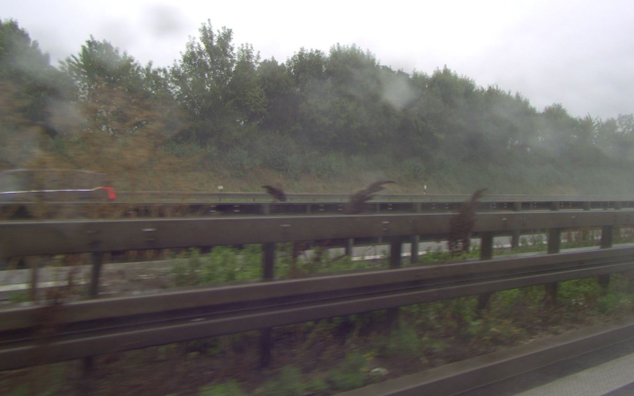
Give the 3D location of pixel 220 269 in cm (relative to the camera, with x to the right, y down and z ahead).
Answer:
(-99, 70, 462)

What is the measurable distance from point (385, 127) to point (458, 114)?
11758 millimetres

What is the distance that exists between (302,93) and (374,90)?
6.18 m

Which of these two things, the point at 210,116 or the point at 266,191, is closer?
the point at 266,191

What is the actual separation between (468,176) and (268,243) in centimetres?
4180

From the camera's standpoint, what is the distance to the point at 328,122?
38.2 metres

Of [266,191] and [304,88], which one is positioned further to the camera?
[304,88]

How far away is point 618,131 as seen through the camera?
6622 cm

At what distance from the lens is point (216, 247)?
3.09 metres

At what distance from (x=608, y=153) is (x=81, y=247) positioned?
72351 mm

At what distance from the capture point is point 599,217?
6.00 m

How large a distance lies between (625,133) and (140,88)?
215 ft

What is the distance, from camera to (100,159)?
3463 mm

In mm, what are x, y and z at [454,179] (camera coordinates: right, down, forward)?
(11976, -1617, 40850)

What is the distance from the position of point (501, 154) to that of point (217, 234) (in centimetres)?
5121

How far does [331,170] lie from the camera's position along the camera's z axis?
3332 cm

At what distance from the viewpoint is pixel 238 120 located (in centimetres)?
3209

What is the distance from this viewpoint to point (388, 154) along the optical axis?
40.1m

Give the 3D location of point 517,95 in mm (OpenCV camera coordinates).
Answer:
(22311, -11051, 52214)

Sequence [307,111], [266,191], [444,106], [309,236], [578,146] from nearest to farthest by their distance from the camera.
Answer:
[309,236], [266,191], [307,111], [444,106], [578,146]

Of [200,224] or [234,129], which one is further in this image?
[234,129]

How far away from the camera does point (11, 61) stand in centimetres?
2646

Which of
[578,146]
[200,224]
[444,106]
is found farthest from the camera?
[578,146]
